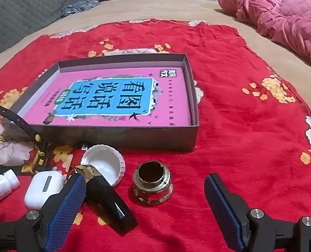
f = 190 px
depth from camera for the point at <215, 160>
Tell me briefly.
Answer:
The estimated depth of the point at <215, 160> from the camera is 215 mm.
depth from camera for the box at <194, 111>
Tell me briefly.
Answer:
The estimated depth of the box at <194, 111> from the camera is 241 mm.
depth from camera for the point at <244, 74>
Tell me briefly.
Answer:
The estimated depth of the point at <244, 74> from the camera is 377 mm.
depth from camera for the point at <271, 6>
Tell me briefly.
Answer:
The estimated depth of the point at <271, 6> from the camera is 624 mm.
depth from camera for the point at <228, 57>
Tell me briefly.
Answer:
The estimated depth of the point at <228, 57> from the camera is 436 mm.
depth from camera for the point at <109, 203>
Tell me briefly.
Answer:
The estimated depth of the point at <109, 203> from the camera is 162 mm.
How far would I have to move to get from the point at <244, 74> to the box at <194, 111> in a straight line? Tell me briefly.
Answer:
Measured in 3D, the distance from the point at <244, 74> to the box at <194, 111> is 222 mm.
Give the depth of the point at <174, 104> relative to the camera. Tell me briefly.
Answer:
Along the camera's viewing axis, the point at <174, 104> is 289 mm out.
